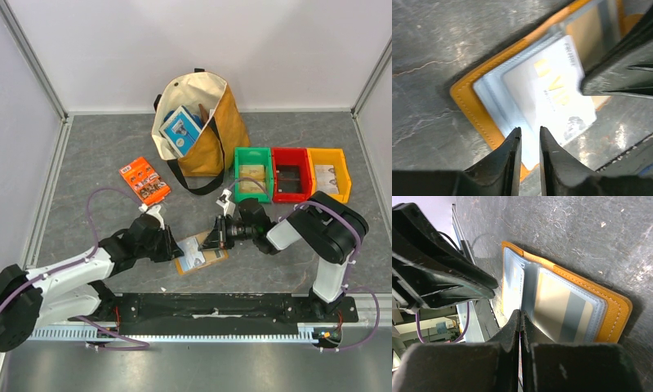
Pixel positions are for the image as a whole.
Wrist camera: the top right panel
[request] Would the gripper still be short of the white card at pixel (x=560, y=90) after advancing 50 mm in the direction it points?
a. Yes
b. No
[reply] b. No
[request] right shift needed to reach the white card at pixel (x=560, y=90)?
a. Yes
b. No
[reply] a. Yes
